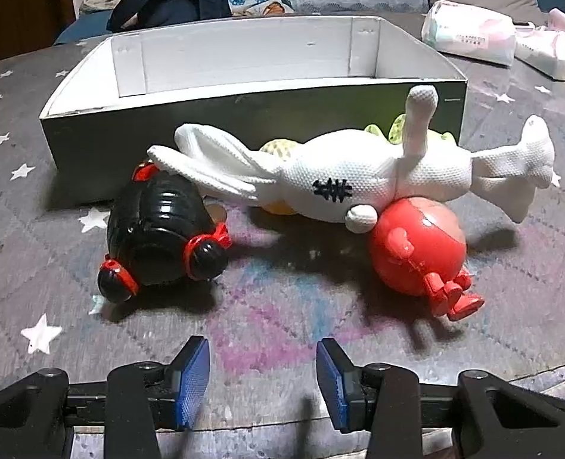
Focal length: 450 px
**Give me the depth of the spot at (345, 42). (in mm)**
Approximately 420 mm.

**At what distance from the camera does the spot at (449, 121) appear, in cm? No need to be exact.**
Approximately 28 cm.

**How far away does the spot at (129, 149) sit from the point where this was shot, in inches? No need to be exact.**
Approximately 10 in.

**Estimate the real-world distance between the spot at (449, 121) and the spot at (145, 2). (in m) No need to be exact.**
Approximately 1.20 m.

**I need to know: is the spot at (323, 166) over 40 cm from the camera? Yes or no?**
No.

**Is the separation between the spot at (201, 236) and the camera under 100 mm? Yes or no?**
No.

